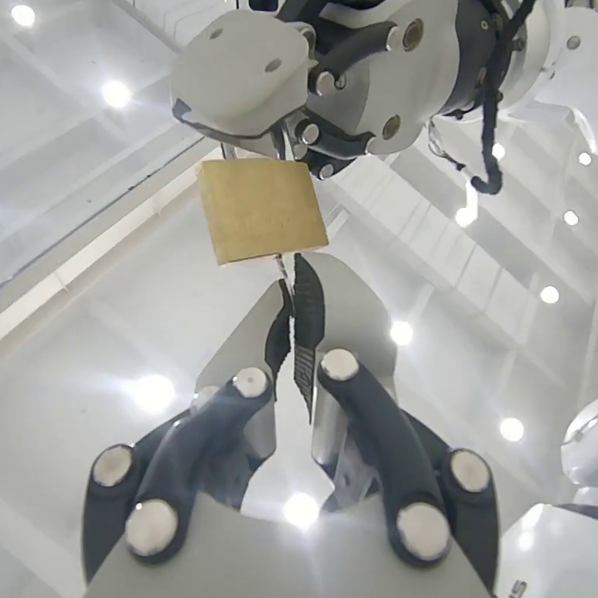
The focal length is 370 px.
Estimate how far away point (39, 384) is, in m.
2.584
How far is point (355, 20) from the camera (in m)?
0.138
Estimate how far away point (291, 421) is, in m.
2.712
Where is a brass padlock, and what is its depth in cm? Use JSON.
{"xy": [259, 209], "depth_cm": 13.8}
